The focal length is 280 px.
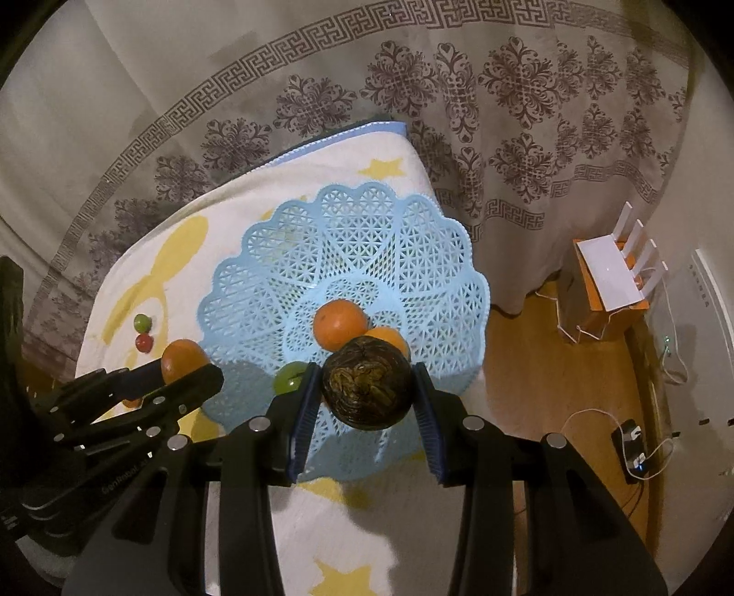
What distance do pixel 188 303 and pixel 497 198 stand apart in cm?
55.4

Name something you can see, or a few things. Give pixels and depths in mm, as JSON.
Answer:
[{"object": "patterned curtain", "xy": [504, 114], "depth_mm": 324}, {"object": "dark brown wrinkled fruit", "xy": [366, 382], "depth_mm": 104}, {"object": "orange box", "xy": [593, 292], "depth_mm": 568}]

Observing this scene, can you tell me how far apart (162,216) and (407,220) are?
0.598 m

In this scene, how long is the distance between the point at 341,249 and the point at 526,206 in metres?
0.406

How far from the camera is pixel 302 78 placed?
322mm

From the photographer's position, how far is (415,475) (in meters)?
0.155

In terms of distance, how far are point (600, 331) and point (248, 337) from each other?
87.5 centimetres

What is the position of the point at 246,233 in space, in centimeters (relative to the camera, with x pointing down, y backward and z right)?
(-5.9, -22.8, -10.3)

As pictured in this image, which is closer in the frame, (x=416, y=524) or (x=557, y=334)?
(x=416, y=524)

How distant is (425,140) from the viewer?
44.5cm

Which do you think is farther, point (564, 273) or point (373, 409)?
point (564, 273)

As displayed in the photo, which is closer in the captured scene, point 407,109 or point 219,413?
point 219,413

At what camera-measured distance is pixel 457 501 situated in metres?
0.138

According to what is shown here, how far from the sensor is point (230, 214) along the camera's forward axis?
0.367 m

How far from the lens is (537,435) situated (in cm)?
65.3

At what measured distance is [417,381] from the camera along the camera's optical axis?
104mm

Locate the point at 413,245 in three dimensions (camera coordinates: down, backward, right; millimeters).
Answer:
(-42, -207, 37)

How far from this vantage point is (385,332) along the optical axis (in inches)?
6.97
